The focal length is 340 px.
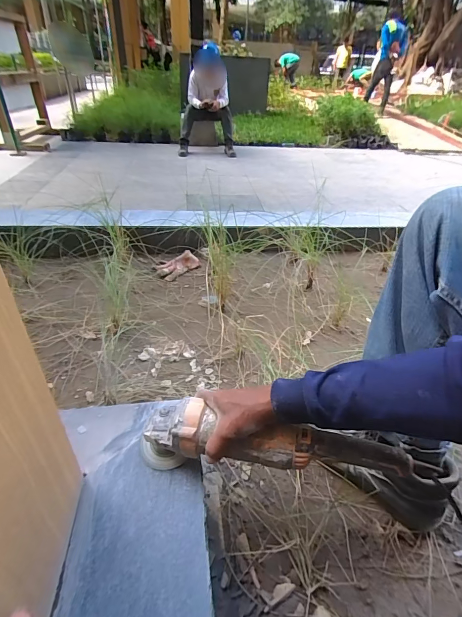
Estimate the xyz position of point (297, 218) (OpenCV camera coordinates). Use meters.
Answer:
(0.263, -0.355, 1.342)

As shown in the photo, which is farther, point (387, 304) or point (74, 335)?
point (74, 335)

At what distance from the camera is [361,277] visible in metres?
1.223

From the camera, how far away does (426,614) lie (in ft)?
1.595

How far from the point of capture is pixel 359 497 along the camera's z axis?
1.979 feet

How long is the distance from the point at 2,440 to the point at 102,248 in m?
0.930

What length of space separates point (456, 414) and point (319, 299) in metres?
0.777

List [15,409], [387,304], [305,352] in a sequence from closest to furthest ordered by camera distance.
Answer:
[15,409] < [387,304] < [305,352]

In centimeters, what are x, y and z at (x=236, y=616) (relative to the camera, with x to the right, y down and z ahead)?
(0.7, 42.5, 47.0)

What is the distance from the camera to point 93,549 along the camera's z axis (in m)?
0.423

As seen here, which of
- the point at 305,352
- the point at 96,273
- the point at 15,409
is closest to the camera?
the point at 15,409

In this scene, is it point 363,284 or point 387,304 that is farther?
point 363,284

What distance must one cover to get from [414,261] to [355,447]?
9.82 inches

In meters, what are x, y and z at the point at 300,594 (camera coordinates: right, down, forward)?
(0.098, 0.405, 0.483)

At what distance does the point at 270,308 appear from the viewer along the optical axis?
41.04 inches

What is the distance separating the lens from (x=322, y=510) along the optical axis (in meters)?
0.580

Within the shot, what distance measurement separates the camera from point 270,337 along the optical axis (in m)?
0.863

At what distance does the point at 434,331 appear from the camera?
0.430m

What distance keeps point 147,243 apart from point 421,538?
3.545 feet

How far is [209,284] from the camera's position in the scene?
3.635 feet

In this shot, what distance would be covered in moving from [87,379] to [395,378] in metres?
0.673

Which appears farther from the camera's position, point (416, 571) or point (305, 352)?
point (305, 352)

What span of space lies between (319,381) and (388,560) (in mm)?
369
